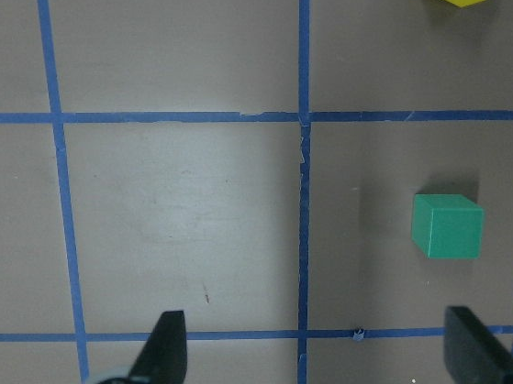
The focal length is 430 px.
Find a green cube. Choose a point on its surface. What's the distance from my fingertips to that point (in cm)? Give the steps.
Where the fingertips would meet: at (311, 318), depth ≈ 16.0 cm
Green cube: at (446, 228), depth ≈ 39.1 cm
Ahead = object depth − fingertip depth = 39.1 − 16.0 = 23.1 cm
Right of the fingertips ≈ 14.2 cm
Down from the fingertips ≈ 0.0 cm
Total distance = √(ahead² + right² + down²) = √(23.1² + 14.2² + 0.0²) = 27.1 cm
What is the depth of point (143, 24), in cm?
39.6
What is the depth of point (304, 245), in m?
0.45
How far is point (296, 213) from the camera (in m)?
0.44
